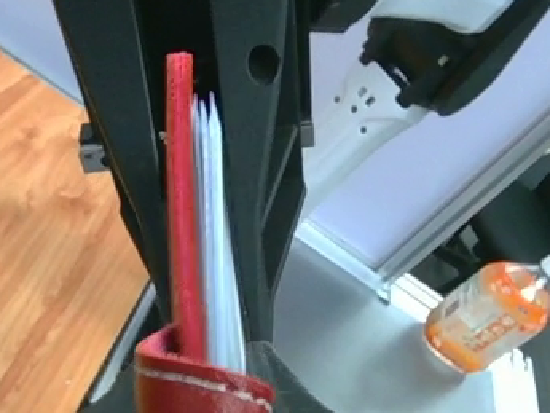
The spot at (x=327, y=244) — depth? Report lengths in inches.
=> 38.4 in from the camera.
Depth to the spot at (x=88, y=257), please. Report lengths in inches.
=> Roughly 27.8 in from the viewpoint.
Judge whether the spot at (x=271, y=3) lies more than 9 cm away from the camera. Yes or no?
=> Yes.
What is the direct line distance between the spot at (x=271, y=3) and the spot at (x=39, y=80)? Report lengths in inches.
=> approx 29.9 in
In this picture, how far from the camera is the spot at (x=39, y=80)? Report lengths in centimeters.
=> About 85.8 cm.
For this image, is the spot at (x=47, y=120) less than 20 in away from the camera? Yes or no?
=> No.
